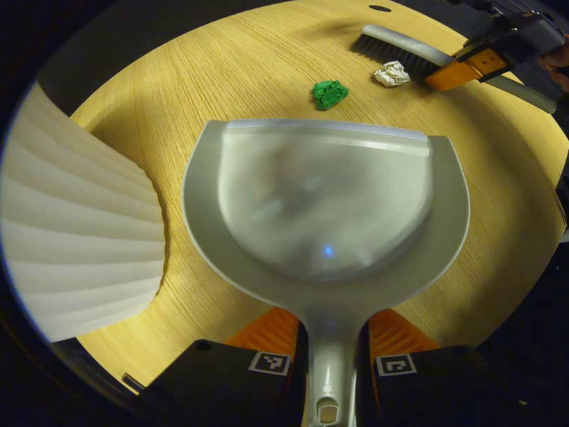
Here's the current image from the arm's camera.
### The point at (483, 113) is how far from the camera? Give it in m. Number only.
0.201

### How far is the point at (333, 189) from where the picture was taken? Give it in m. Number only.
0.159

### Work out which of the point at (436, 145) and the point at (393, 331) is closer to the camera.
point at (393, 331)

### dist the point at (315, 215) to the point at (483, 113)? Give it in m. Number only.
0.332

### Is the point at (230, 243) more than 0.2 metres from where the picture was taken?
No

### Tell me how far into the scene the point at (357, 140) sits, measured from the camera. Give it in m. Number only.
0.155

